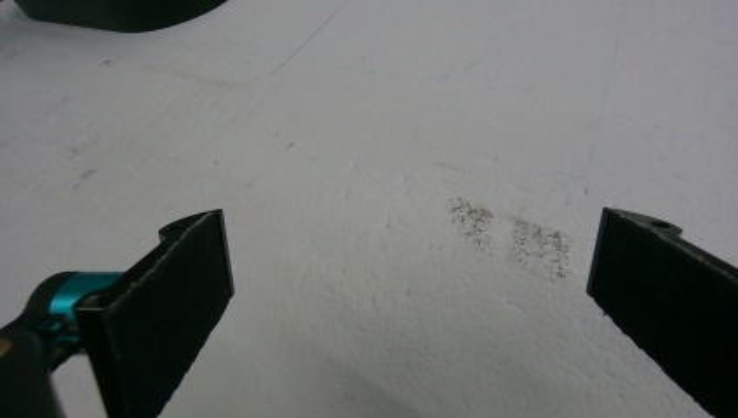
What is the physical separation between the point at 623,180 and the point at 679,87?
3.00 inches

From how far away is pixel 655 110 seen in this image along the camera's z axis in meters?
0.188

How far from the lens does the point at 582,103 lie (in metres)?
0.198

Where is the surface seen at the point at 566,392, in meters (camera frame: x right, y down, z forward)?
(0.064, 0.059, 0.120)

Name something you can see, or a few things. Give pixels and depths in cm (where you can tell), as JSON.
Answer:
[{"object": "tray", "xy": [112, 14]}, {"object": "bare white mat", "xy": [392, 131], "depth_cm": 20.6}]

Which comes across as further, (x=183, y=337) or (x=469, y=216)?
(x=469, y=216)

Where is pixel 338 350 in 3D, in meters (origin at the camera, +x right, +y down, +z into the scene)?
(-0.011, 0.052, 0.139)

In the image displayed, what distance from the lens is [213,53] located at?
11.59 inches

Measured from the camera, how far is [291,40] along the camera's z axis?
0.286 metres

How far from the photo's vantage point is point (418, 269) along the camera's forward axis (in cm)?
15.4

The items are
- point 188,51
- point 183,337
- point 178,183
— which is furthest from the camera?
point 188,51

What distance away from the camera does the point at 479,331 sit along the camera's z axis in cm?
13.5

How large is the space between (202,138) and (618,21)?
0.887 ft

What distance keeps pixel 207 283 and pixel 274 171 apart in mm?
125

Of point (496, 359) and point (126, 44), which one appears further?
point (126, 44)

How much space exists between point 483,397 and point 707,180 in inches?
5.31

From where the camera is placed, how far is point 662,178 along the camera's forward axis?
0.534 feet

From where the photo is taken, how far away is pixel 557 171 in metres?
0.173
